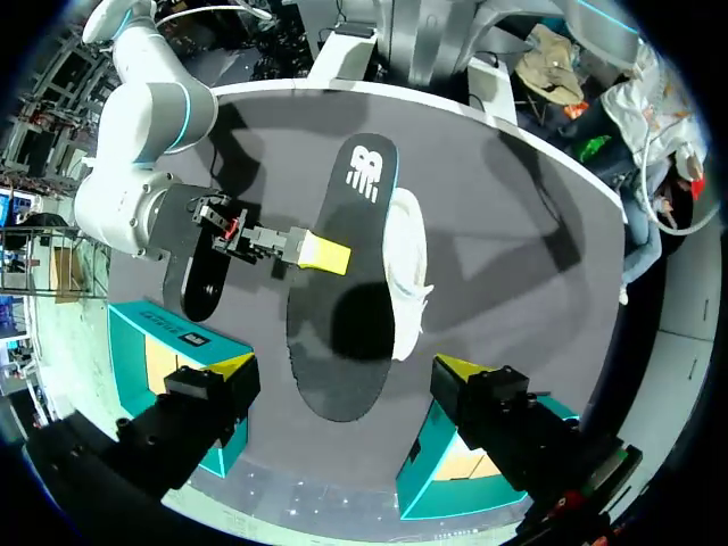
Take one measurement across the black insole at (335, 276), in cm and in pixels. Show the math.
Physical size ≈ 7.1 cm
Endpoints: (296, 276), (384, 278)
Apparent size = √((384 - 296)² + (278 - 276)²) = 88 px
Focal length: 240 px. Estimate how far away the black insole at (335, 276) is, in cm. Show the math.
Depth = focal length · physical size / apparent size = 240 · 7.1 / 88 = 19.4 cm
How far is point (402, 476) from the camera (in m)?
0.420
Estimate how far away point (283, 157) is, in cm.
45.5
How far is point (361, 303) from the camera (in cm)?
18.7
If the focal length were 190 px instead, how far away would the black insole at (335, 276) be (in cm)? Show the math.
Depth = focal length · physical size / apparent size = 190 · 7.1 / 88 = 15.3 cm
